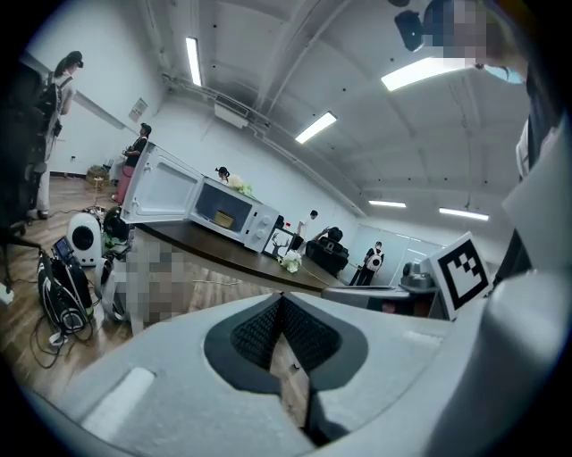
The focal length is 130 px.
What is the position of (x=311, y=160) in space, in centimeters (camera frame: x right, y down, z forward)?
(80.4, -202.0, 377.4)

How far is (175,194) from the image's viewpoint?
456 mm

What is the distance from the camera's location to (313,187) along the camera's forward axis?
172.49 inches

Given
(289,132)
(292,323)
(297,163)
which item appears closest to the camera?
(292,323)

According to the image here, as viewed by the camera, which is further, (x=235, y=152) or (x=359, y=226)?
(x=359, y=226)

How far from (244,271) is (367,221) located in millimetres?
5804

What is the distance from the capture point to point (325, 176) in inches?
158.45

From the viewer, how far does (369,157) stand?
10.659 ft

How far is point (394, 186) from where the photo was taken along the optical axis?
3539 millimetres

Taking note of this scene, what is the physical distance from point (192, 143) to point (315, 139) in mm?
3498

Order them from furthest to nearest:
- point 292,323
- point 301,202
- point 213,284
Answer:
point 301,202
point 213,284
point 292,323

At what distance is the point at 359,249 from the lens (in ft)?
16.06

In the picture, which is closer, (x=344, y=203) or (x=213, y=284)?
(x=213, y=284)

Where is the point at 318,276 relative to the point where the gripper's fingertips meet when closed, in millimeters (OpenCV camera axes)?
(216, 273, 739)

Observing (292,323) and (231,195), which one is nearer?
(292,323)

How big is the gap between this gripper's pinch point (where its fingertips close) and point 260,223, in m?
0.58

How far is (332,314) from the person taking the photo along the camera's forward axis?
0.226ft

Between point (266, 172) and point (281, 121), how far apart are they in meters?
1.55

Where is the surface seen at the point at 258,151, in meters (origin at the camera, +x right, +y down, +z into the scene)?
(-0.749, -2.197, 3.560)

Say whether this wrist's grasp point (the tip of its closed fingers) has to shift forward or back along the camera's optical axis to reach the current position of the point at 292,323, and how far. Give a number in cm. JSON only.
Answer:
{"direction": "back", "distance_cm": 2.6}

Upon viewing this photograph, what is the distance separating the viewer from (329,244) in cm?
142.7

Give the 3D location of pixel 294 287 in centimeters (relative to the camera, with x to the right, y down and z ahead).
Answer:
(4.4, 27.8, 58.3)

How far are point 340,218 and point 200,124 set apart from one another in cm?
551.9

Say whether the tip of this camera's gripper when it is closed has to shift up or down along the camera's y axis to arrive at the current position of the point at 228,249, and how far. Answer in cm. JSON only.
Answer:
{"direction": "down", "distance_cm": 4.5}

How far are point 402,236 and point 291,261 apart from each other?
4.92 m

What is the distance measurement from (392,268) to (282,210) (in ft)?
13.30

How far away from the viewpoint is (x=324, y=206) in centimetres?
464.2
